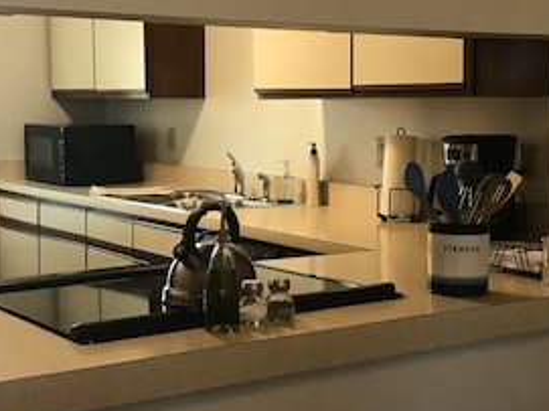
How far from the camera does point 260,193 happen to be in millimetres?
4763

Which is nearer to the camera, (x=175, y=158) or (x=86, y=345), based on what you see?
(x=86, y=345)

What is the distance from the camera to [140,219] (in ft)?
14.9

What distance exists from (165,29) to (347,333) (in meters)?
3.23

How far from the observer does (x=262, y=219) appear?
395cm

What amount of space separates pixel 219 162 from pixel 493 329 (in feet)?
9.81

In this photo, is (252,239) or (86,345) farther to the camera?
(252,239)

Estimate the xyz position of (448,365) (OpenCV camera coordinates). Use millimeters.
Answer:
(371, 341, 2312)

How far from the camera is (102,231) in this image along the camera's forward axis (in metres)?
4.85

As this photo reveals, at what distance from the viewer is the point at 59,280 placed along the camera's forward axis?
104 inches

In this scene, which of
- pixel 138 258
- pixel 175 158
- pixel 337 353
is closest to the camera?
pixel 337 353

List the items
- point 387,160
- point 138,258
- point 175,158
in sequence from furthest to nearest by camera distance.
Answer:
point 175,158
point 138,258
point 387,160

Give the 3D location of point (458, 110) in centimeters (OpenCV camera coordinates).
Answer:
(61, -32, 360)

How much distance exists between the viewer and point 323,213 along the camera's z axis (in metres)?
4.13

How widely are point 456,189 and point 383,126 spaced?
1578 mm

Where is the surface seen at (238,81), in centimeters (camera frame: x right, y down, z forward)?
(-17, -57, 499)

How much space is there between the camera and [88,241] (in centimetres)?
497

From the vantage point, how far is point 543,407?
2.50 m

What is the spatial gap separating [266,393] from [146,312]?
320mm

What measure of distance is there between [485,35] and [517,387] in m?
0.79

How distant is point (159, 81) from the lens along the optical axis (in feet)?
16.6

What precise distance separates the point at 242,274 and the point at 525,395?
2.47ft

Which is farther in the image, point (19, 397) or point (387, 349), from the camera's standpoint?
point (387, 349)
